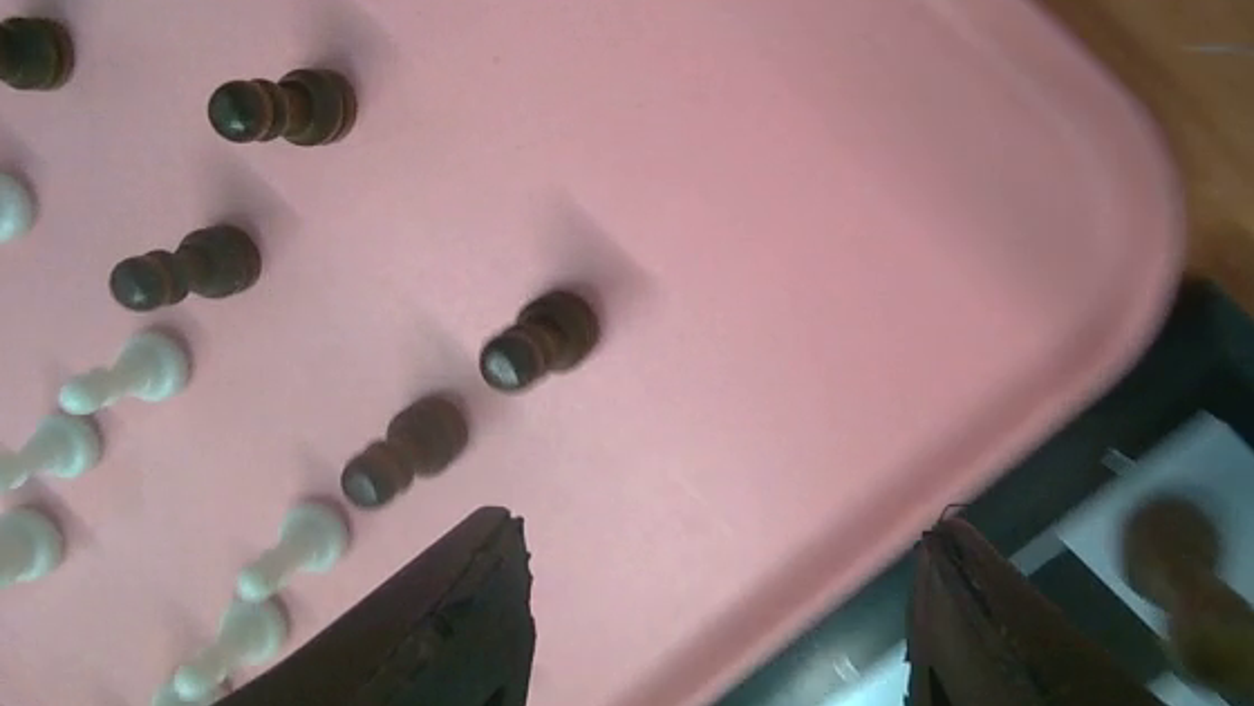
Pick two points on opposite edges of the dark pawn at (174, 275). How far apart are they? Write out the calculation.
Actual size ~ 2.8 cm
Edge pixels: (115, 295), (257, 248)
Size in the image = sqrt((257 - 115)**2 + (295 - 248)**2) = 150 px
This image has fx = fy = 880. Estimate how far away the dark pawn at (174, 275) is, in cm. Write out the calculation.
Distance = focal length * actual size / size in the image = 880 * 2.8 / 150 = 16.4 cm
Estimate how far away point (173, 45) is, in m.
0.18
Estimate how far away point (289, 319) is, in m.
0.19
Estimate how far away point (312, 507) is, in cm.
19.6
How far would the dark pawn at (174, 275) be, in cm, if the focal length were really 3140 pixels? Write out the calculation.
Distance = focal length * actual size / size in the image = 3140 * 2.8 / 150 = 58.6 cm
